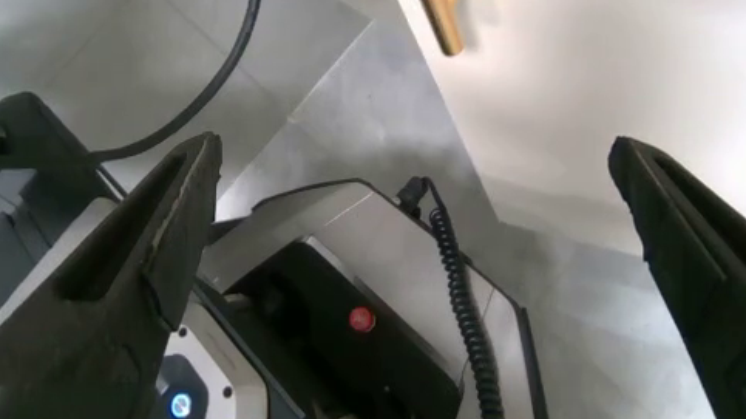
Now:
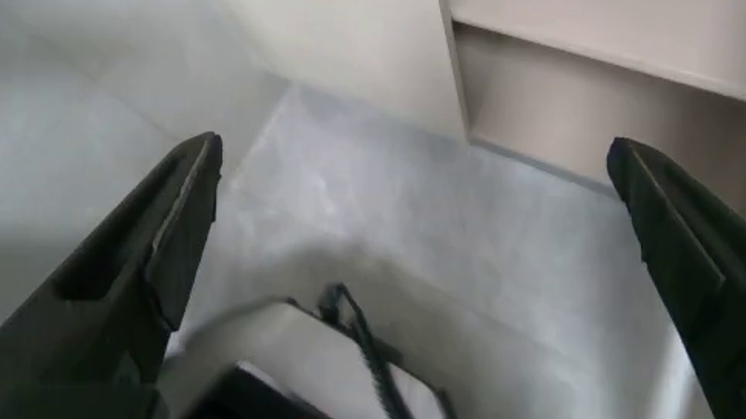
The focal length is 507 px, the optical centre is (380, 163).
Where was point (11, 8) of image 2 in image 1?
out of view
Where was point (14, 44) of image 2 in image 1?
out of view
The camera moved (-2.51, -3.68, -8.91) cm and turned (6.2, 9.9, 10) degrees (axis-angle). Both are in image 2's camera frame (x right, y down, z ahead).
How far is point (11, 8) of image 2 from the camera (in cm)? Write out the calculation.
Same point in image 1: out of view, so can't triangulate
Estimated depth ≈ 54.1 cm
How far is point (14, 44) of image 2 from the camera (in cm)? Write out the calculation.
Same point in image 1: out of view, so can't triangulate
Estimated depth ≈ 56.0 cm
